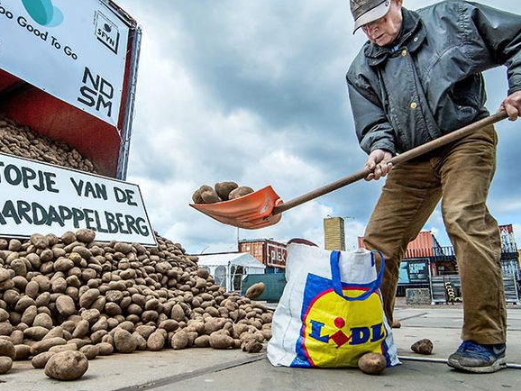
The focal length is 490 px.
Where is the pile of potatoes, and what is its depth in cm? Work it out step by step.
Location: (220, 192)
Opposite edges: (192, 197), (253, 189)
Apparent size = √((253 - 192)² + (197 - 189)²) = 62 px
Actual size ≈ 27.2 cm
Depth = focal length · actual size / apparent size = 490 · 27.2 / 62 = 215.0 cm
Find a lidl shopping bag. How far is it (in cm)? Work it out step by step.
Location: (330, 310)
Opposite edges: (311, 366), (350, 251)
Apparent size = √((350 - 311)² + (366 - 251)²) = 121 px
Actual size ≈ 39.1 cm
Depth = focal length · actual size / apparent size = 490 · 39.1 / 121 = 158.3 cm
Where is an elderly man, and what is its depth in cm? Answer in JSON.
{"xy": [427, 108], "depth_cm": 174.9}
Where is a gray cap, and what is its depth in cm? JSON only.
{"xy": [371, 0], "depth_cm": 175.5}
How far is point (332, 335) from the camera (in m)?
1.565
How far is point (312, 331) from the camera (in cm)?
159.6
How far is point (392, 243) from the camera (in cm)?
184.9
